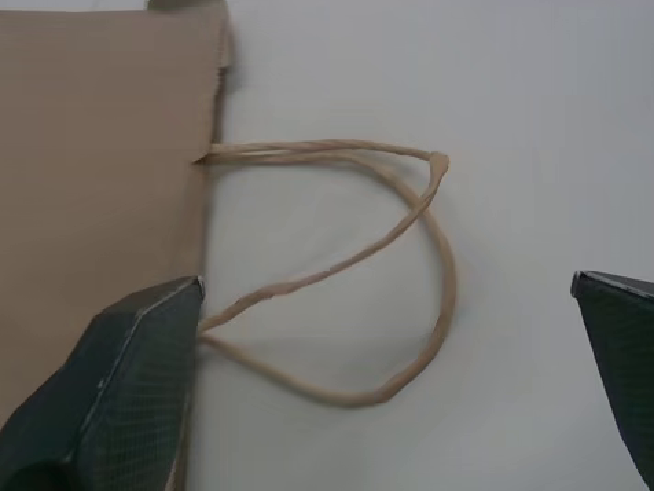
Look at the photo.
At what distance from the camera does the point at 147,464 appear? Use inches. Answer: Approximately 2.7 in.
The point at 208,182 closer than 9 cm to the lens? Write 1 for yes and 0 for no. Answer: 0
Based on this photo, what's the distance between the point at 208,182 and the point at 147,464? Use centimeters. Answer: Approximately 15.9 cm.
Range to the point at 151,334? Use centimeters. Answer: Approximately 7.4 cm.
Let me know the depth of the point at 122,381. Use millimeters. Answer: Approximately 65 mm.
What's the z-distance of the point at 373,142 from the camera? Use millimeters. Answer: Approximately 199 mm.
